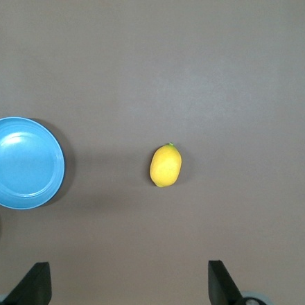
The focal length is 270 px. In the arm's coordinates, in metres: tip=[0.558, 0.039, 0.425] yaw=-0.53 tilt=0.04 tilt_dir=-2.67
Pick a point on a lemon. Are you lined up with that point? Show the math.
Lemon: pixel (165, 165)
Where the gripper would land: (145, 164)
Gap right in the image ~ 0.039 m
Gap up in the image ~ 0.009 m
Image right, in the arm's axes = (cos(yaw), sin(yaw)) = (cos(-0.53), sin(-0.53)) = (0.863, -0.506)
Image up, in the arm's axes = (-sin(yaw), cos(yaw)) = (0.506, 0.863)
Move = gap right * image right + gap up * image up = 0.039 * (0.863, -0.506) + 0.009 * (0.506, 0.863) = (0.038, -0.012) m
Goal = tip + move = (0.558, 0.039) + (0.038, -0.012) = (0.596, 0.027) m
Distance to move = sqrt(0.038**2 + (-0.012)**2) = 0.040 m
Lined up (within 0.02 m)? 0.040 >= 0.02, so no
